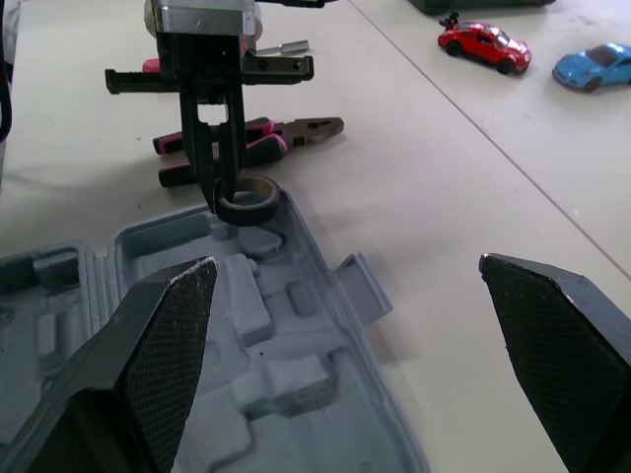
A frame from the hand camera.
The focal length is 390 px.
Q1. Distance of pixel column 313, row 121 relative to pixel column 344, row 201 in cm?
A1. 8.5 centimeters

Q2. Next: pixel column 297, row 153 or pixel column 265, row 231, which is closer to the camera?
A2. Pixel column 265, row 231

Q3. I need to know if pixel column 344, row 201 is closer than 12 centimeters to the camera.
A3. No

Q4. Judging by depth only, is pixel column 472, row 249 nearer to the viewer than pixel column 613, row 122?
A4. Yes

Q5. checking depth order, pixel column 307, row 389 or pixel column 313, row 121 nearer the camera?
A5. Pixel column 307, row 389

